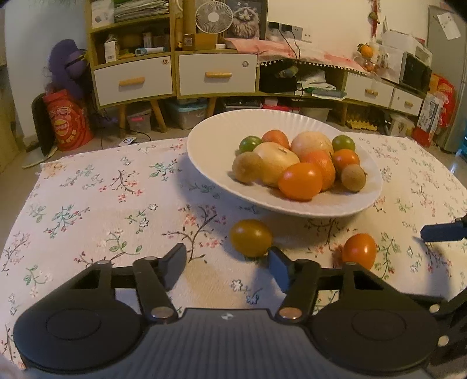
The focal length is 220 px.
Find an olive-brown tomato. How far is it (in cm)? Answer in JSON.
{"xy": [250, 238], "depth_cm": 15.3}
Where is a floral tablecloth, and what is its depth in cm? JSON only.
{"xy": [87, 204], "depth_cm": 19.3}
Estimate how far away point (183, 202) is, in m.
0.20
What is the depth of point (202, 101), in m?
1.00
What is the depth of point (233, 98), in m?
1.00
